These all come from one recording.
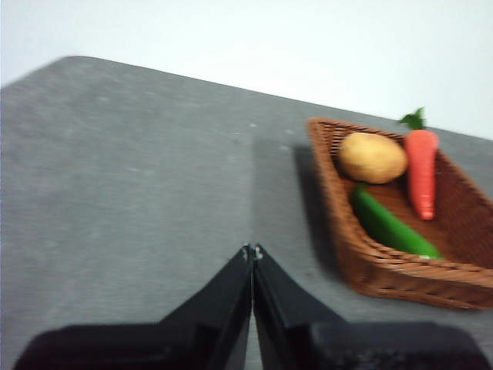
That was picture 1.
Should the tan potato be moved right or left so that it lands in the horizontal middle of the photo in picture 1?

left

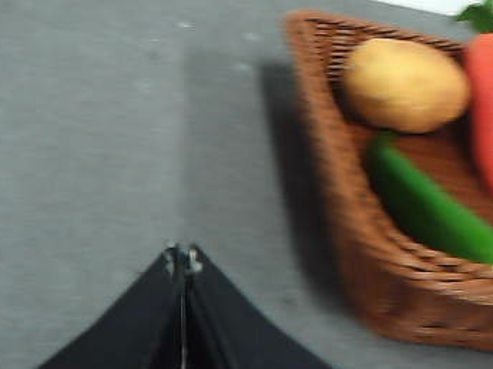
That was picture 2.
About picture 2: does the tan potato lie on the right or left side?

right

